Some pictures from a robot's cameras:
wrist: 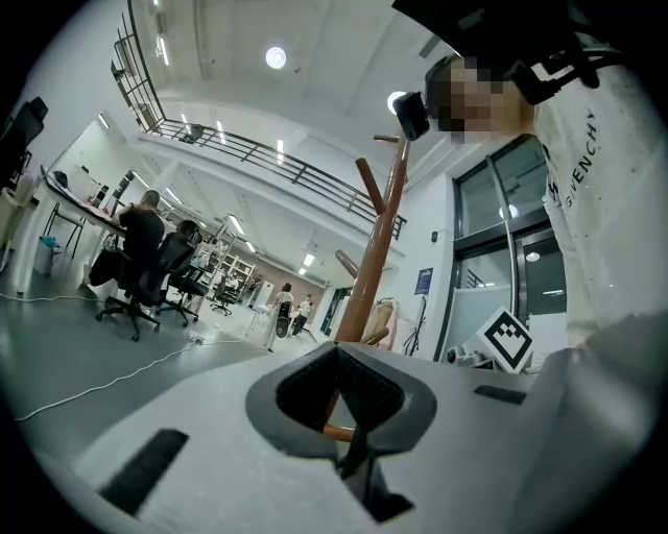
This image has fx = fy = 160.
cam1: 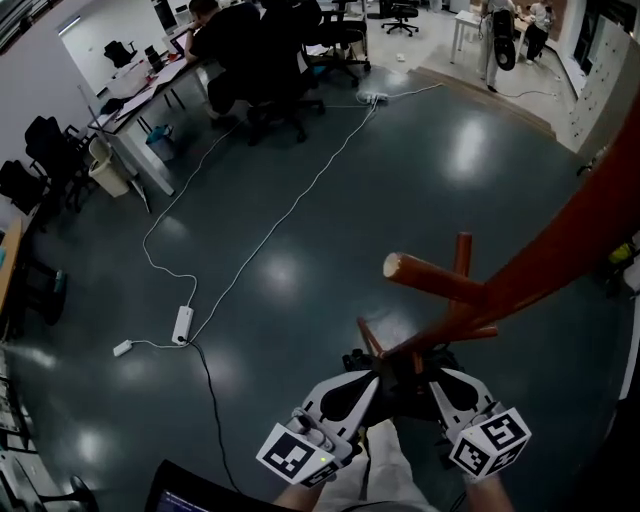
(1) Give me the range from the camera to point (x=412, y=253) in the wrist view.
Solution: Looks like 9.9 feet.
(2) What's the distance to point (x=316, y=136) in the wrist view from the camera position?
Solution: It's about 11.9 feet away.
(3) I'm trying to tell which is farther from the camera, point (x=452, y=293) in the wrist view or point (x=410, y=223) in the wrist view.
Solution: Point (x=410, y=223) in the wrist view is the farther one.
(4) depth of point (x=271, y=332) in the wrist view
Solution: Maybe 11.4 feet.
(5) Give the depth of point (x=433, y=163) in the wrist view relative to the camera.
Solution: 9.9 feet or so.
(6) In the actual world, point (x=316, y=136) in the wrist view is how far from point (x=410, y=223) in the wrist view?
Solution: approx 11.4 feet
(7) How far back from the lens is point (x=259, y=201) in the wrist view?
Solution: Maybe 9.5 feet.
